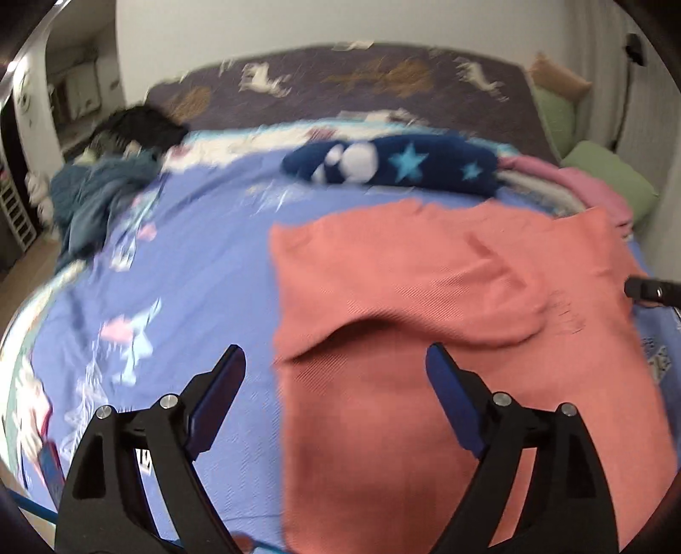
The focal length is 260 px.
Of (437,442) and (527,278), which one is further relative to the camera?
(527,278)

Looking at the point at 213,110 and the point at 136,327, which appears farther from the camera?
the point at 213,110

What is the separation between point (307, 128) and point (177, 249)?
0.54 metres

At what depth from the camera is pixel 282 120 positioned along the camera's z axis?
0.83 meters

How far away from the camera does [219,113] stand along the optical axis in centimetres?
86.1

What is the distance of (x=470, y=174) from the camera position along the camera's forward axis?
0.31 m

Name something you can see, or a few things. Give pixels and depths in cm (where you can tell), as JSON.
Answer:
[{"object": "teal blanket", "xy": [90, 200]}, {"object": "coral sweater", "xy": [447, 341]}, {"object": "bed", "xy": [192, 256], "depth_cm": 37.4}]

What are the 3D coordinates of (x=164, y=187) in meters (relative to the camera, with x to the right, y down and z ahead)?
(-0.515, -0.264, 0.620)

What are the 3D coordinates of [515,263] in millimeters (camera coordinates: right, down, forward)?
(183, -13, 225)

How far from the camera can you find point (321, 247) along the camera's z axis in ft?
0.82

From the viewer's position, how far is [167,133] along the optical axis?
75.8cm

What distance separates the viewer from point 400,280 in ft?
0.70

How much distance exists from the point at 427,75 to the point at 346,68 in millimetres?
341

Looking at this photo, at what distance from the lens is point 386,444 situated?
12.3 centimetres

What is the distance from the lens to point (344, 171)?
15.59 inches

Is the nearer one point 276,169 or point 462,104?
point 276,169

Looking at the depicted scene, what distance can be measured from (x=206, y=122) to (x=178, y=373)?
1.08 meters

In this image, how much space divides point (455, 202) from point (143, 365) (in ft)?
1.46
